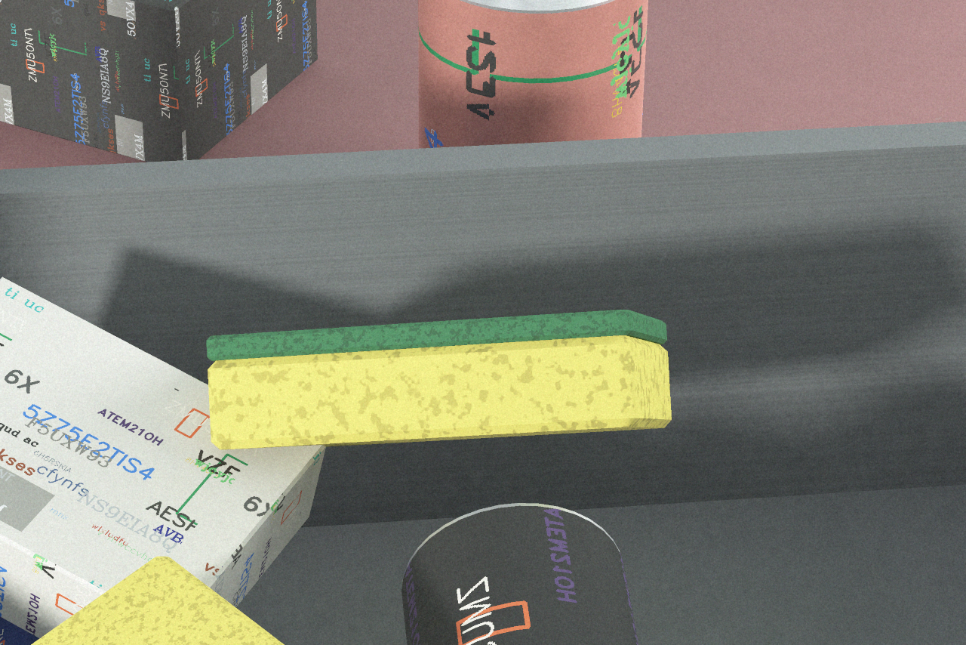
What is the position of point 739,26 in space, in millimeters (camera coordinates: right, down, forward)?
(100, -115, 1068)

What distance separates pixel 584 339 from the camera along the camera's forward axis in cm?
64.3

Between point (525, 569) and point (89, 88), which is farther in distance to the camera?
point (89, 88)

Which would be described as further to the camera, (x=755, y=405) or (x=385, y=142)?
(x=385, y=142)

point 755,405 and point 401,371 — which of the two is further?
point 755,405

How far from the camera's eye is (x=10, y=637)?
66.5 cm

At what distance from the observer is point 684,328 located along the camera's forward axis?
0.772 meters

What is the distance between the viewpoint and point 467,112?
871 millimetres

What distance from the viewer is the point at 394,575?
776mm

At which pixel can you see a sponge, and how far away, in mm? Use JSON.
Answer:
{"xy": [439, 381], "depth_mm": 648}

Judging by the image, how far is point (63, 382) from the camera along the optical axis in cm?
67.1

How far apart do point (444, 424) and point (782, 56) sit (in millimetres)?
438

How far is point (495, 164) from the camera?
2.420 feet

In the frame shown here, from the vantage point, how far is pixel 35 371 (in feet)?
2.202

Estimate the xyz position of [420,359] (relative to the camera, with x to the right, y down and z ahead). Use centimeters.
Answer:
(-1.5, 0.9, 64.9)

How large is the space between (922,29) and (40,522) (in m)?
0.535

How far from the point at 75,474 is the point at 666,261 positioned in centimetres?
19.1

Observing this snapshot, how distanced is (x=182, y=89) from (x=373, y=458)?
0.219m
